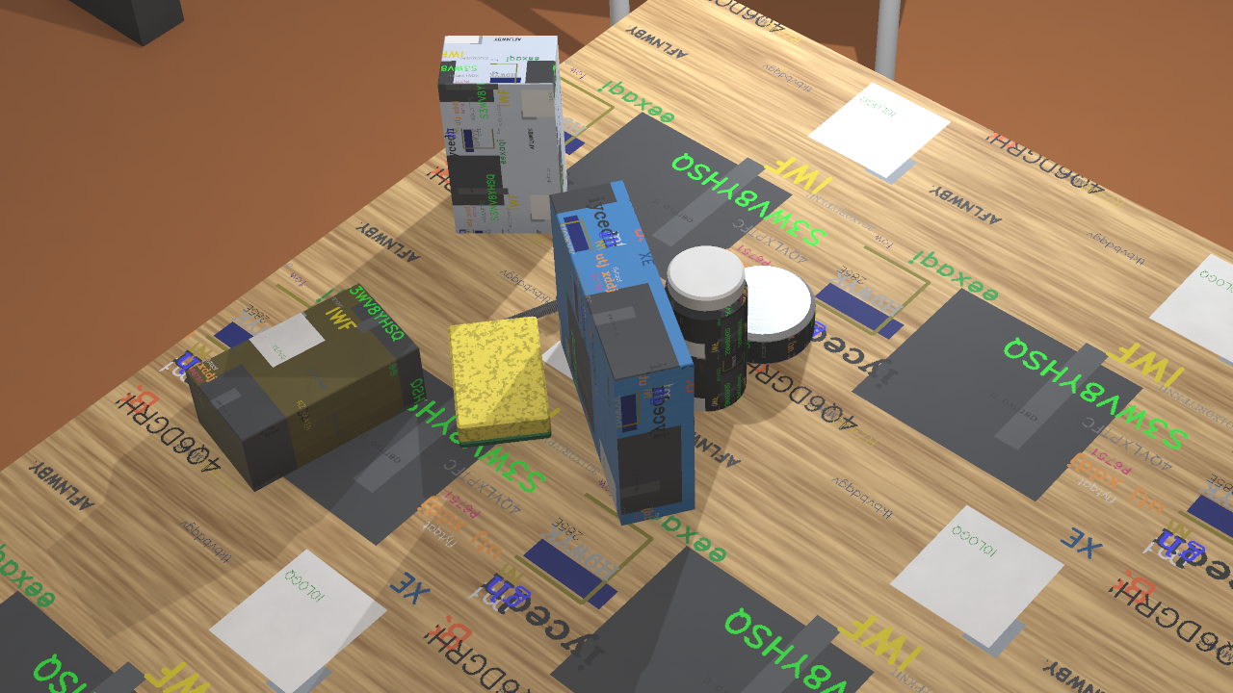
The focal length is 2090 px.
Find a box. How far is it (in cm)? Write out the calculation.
Location: (502, 131)
Endpoints: (444, 138), (563, 130)
Size in the image = √((563 − 444)² + (138 − 130)²) = 119 px
Actual size ≈ 9.8 cm
Depth = focal length × actual size / size in the image = 2090 × 9.8 / 119 = 172.1 cm
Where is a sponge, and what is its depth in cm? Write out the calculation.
Location: (499, 382)
Endpoints: (454, 386), (544, 376)
Size in the image = √((544 − 454)² + (386 − 376)²) = 91 px
Actual size ≈ 7.1 cm
Depth = focal length × actual size / size in the image = 2090 × 7.1 / 91 = 163.1 cm
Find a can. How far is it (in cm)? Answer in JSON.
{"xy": [777, 315], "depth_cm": 166.1}
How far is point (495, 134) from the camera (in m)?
1.70
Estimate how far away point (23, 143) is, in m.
2.99
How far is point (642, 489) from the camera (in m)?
1.54
